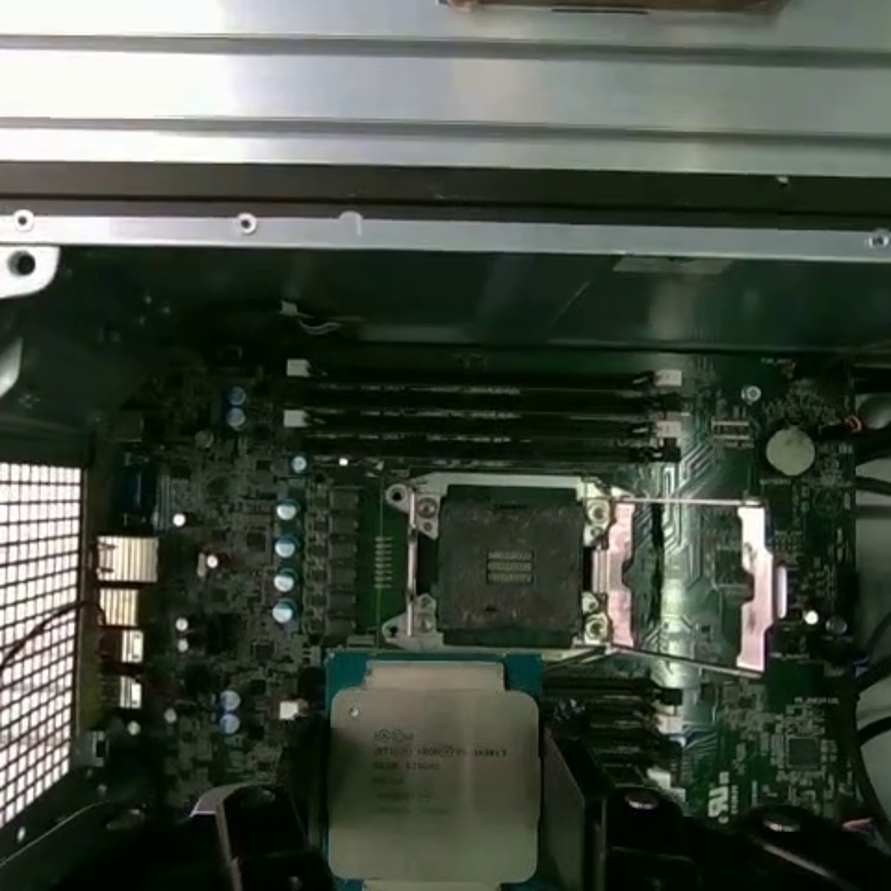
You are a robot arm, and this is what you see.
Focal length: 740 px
Input: Which has the lower depth value, the open socket or the cpu?
Output: the cpu
Input: How wide do my fingers need to spread to hold the open socket?
Output: around 7.1 centimetres
Input: From end to end, how long is the open socket?
Output: around 13.6 centimetres
